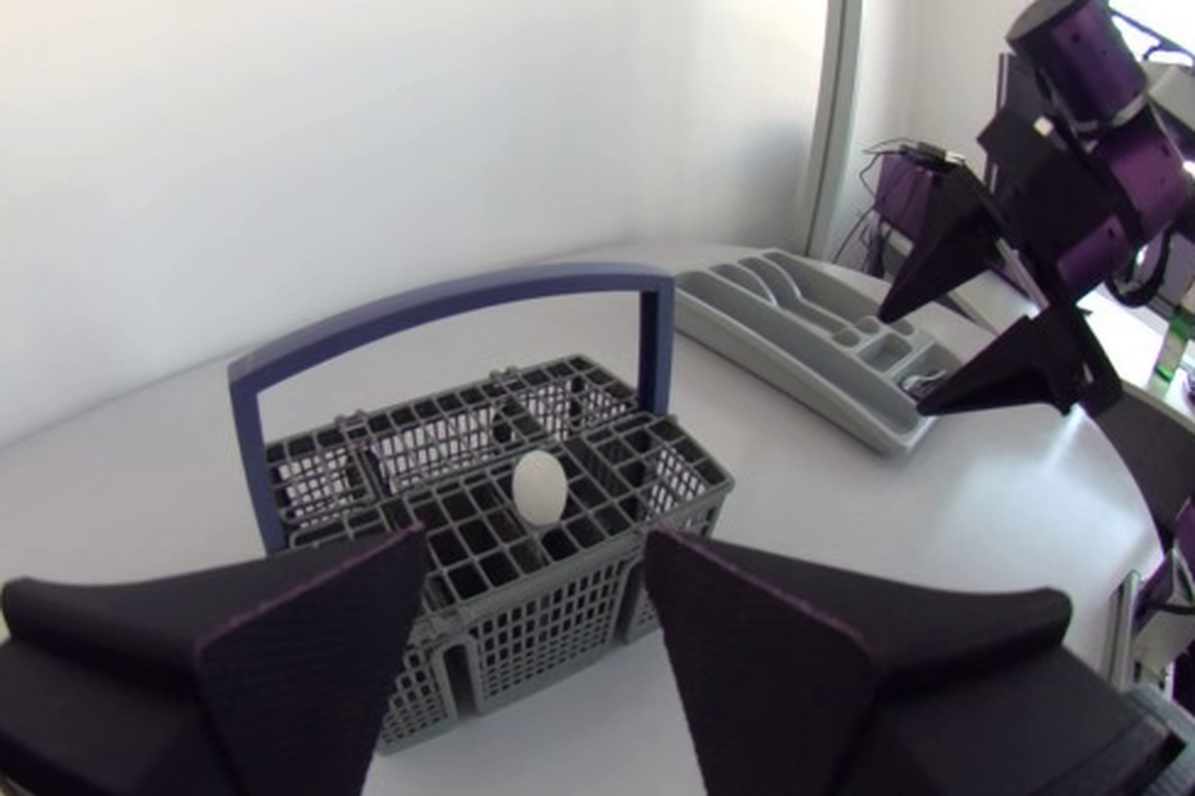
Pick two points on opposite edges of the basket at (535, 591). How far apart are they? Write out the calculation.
True size ≈ 18.1 cm
Edge pixels: (446, 390), (567, 674)
Size in pixels = √((567 − 446)² + (674 − 390)²) = 309 px
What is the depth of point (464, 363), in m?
0.59
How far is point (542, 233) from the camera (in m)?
0.84
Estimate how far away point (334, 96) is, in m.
0.55
